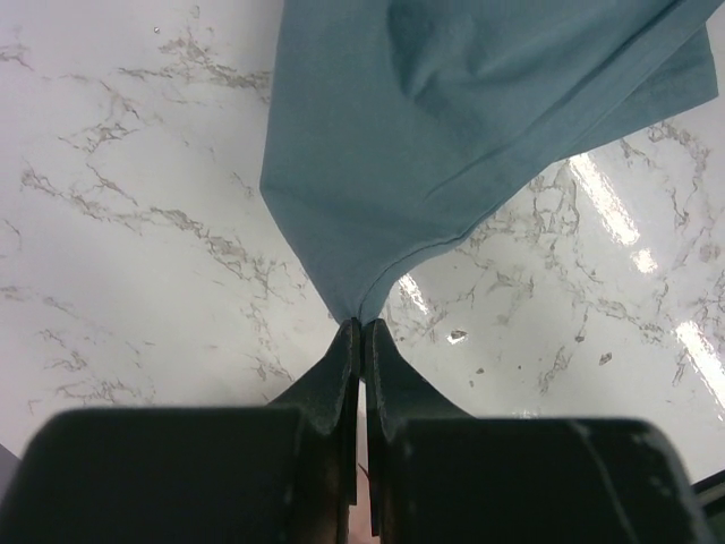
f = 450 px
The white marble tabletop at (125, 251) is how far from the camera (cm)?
approx. 29.4 cm
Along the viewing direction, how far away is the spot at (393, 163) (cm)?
approx. 25.7 cm
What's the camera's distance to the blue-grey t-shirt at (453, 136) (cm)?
approx. 25.0 cm
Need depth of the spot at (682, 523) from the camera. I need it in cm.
approx. 2.9 cm
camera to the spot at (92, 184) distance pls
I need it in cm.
approx. 28.0 cm
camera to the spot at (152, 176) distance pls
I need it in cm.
approx. 27.7 cm
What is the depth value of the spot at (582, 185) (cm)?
approx. 26.8 cm
